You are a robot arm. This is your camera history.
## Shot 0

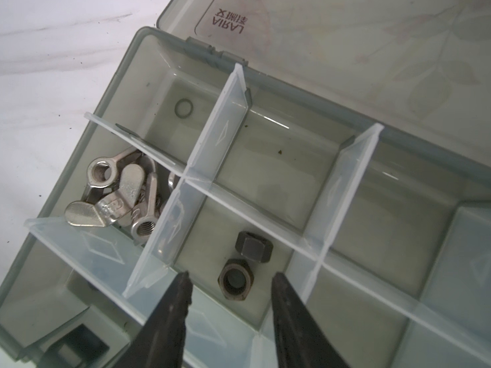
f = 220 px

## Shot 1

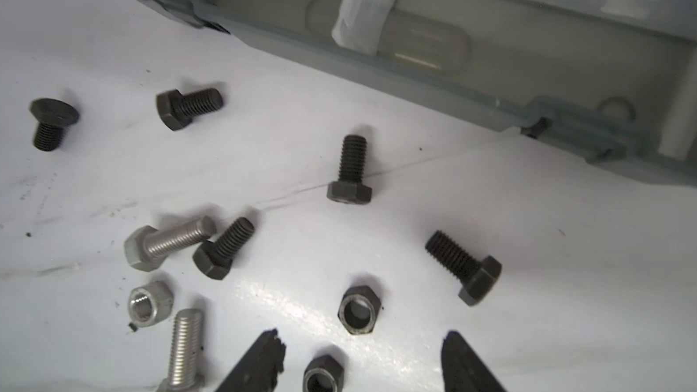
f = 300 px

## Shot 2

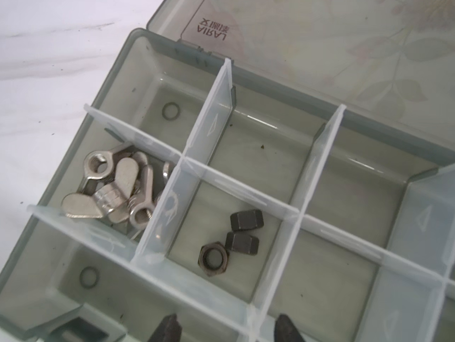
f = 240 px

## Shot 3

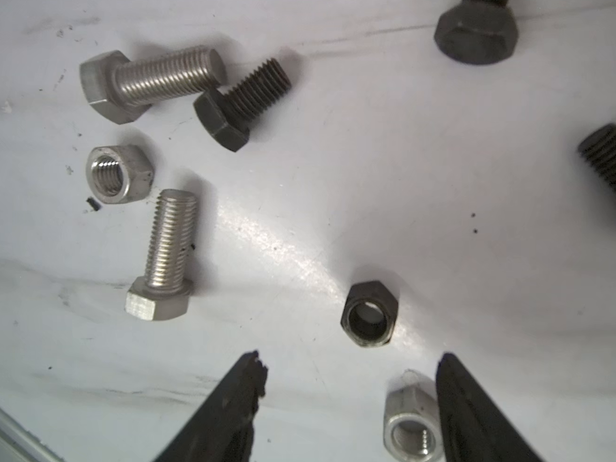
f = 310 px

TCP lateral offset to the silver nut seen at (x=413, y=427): right 1.2 inches
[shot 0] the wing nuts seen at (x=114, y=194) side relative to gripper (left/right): left
